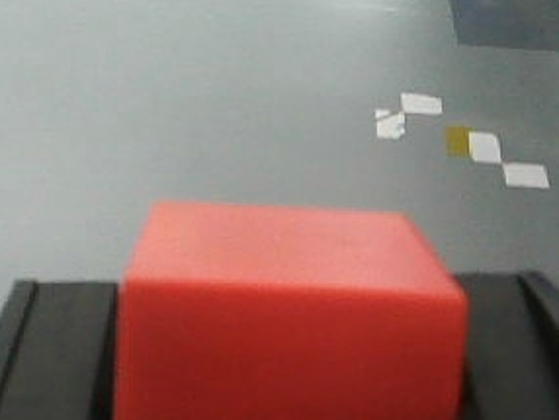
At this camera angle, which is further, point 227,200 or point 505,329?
point 227,200

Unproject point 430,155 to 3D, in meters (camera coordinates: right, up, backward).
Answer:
(0.243, 0.088, -1.556)

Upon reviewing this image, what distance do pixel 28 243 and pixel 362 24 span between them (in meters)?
0.758

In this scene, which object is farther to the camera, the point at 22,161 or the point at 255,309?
the point at 22,161

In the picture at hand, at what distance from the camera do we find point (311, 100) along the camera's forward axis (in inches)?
64.26

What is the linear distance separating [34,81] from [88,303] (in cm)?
159.1

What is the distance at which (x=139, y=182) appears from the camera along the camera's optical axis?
4.873ft

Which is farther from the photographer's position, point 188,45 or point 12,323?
point 188,45

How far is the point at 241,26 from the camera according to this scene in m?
1.767

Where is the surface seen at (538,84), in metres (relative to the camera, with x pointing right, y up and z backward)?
(0.454, 0.220, -1.690)

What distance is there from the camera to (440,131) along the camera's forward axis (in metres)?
1.595

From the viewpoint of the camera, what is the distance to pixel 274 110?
1613 millimetres

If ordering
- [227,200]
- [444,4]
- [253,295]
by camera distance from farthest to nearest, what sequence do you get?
[444,4]
[227,200]
[253,295]

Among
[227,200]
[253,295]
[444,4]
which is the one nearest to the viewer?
[253,295]

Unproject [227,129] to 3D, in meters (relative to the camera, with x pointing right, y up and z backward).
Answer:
(-0.086, 0.131, -1.574)

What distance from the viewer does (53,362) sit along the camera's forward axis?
101 mm

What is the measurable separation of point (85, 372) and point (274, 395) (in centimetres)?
1.9

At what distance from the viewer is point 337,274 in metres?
0.095

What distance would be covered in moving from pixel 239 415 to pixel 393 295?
0.019m

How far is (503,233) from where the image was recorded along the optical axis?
4.767 ft

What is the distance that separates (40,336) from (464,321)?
4.4 centimetres

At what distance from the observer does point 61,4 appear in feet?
5.851

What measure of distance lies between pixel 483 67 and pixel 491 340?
167.0cm
